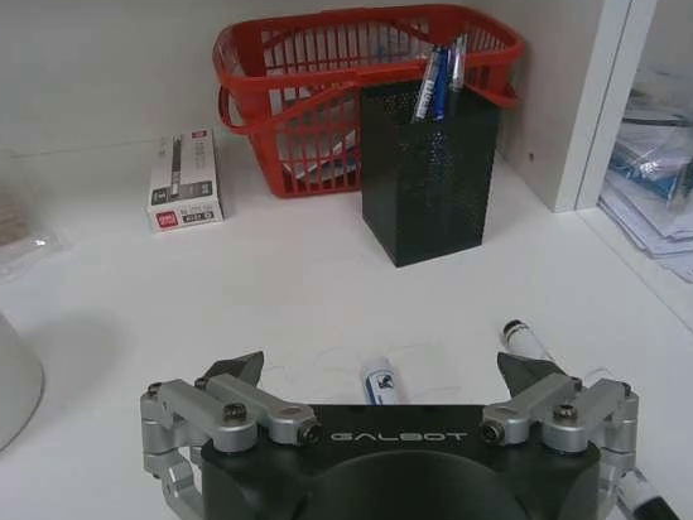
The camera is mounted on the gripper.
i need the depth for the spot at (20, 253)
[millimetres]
~389 mm
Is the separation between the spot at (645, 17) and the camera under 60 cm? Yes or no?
Yes
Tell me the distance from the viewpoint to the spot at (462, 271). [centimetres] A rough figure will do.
~35 cm
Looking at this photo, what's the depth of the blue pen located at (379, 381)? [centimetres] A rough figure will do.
~26 cm
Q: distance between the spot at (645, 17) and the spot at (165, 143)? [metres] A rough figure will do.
~0.41 m
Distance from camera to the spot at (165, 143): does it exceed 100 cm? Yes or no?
No
